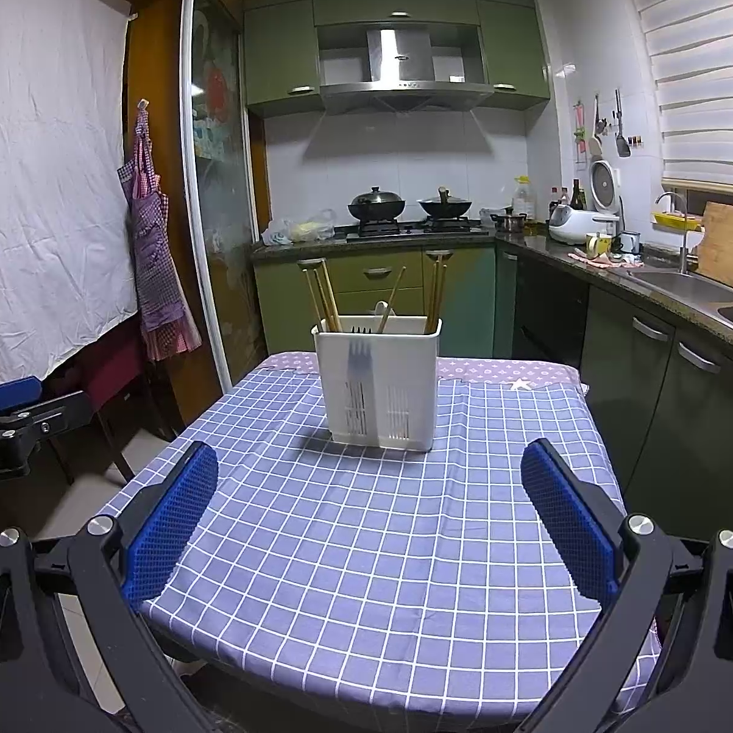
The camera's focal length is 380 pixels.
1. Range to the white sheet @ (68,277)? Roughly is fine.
roughly 0.90m
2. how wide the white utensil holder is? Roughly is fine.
roughly 0.14m
